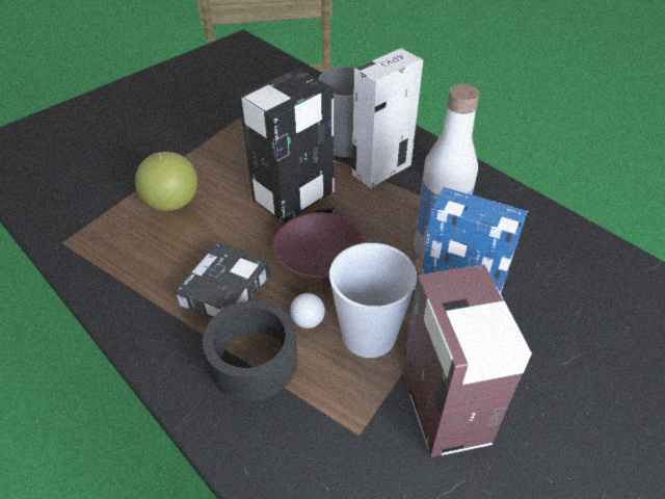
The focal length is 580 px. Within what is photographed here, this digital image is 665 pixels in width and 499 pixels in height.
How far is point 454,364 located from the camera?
0.451 meters

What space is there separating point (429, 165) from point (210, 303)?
0.962 feet

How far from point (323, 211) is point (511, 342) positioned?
39.4cm

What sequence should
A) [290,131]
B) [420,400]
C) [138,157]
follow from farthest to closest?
1. [138,157]
2. [290,131]
3. [420,400]

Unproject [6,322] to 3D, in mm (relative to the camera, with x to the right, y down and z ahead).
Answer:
(-1031, 232, 1837)

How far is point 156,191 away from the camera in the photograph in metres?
0.762

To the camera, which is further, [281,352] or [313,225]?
[313,225]

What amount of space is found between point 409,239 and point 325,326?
0.180 m

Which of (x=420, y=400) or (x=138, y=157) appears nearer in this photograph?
(x=420, y=400)

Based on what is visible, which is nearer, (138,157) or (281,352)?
(281,352)

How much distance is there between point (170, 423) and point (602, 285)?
532 mm

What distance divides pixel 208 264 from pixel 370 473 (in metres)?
0.309

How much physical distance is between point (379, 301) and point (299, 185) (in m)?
0.204

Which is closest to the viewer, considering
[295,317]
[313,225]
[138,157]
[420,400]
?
[420,400]

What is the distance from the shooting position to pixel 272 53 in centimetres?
112.5

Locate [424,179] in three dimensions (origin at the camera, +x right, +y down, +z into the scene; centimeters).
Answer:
(10.6, -8.1, 67.1)

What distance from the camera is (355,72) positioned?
2.435 feet

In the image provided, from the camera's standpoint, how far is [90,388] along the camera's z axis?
1675mm

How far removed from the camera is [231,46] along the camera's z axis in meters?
1.146

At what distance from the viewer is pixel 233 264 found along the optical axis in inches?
27.73

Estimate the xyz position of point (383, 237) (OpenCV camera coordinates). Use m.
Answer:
(0.069, -0.016, 0.775)

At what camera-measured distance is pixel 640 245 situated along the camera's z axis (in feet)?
6.734

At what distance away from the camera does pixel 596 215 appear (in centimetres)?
216.1
